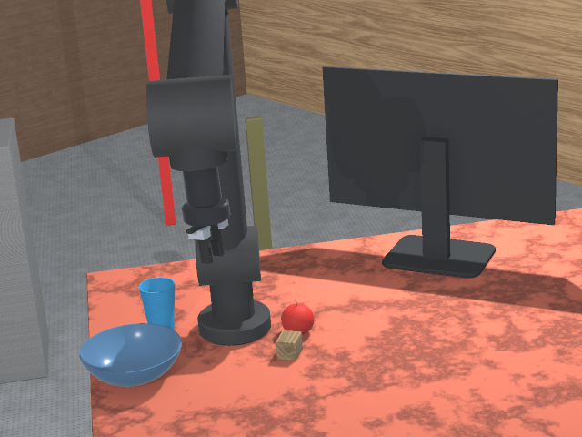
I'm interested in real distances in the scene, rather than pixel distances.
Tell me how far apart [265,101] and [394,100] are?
4184 mm

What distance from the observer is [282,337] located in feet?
7.318

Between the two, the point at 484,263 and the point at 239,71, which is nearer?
the point at 484,263

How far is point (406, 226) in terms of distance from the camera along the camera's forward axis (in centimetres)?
487.4

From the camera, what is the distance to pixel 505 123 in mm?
2418

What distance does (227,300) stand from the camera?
228.4 centimetres

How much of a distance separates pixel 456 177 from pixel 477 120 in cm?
13.7

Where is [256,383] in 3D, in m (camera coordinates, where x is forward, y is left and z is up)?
(2.151, 0.062, -0.300)

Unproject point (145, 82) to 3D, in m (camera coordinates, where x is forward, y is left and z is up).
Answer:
(6.330, 0.776, 0.728)

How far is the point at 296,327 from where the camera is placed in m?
2.281

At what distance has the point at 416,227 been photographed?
4.859 meters

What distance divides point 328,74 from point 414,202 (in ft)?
1.096

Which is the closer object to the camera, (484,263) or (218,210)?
(218,210)

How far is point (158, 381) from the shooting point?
218.0cm

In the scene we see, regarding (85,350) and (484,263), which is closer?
(85,350)

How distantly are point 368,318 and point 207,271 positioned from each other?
347 millimetres

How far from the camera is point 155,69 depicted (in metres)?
4.789
